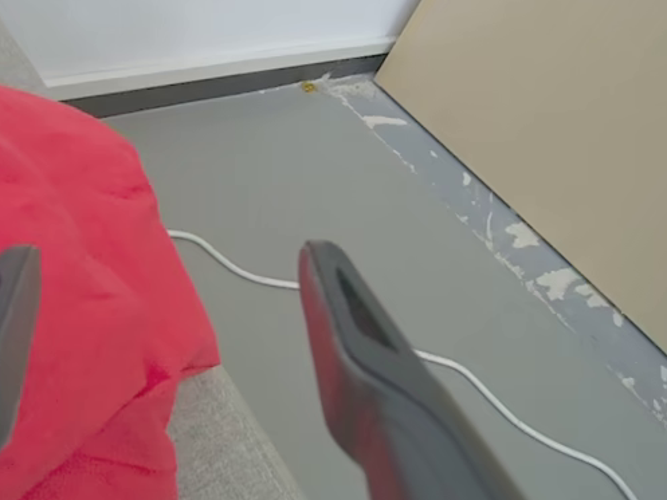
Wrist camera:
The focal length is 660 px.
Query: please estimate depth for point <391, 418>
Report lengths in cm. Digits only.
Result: 8.5
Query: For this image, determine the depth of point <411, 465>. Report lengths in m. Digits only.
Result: 0.080
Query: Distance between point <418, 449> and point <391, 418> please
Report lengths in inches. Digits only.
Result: 0.2
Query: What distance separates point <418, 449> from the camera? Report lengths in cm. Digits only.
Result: 8.1
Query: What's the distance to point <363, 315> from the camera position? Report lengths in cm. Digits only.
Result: 10.2
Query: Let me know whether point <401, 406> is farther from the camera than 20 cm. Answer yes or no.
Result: no
